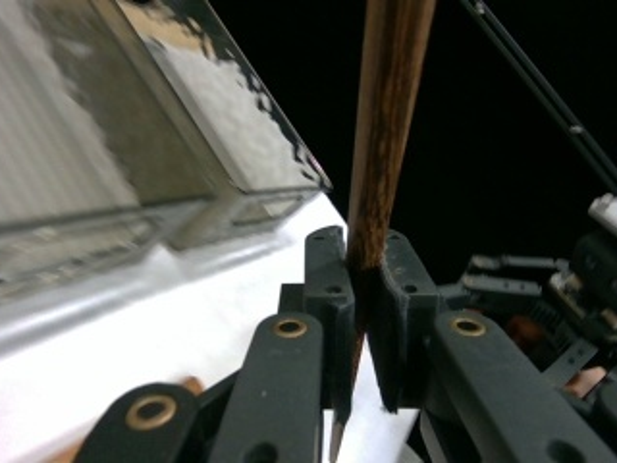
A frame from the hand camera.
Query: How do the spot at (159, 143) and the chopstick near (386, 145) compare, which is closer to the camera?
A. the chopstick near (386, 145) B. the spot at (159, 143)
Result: A. the chopstick near (386, 145)
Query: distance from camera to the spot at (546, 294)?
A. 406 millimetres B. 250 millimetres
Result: B. 250 millimetres
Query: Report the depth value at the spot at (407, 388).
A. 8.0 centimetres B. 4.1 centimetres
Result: A. 8.0 centimetres
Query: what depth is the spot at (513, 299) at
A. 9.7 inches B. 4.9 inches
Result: A. 9.7 inches
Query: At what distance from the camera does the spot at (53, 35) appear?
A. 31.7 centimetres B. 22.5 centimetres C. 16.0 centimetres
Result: A. 31.7 centimetres
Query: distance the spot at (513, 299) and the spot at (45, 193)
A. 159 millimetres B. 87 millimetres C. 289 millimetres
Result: C. 289 millimetres
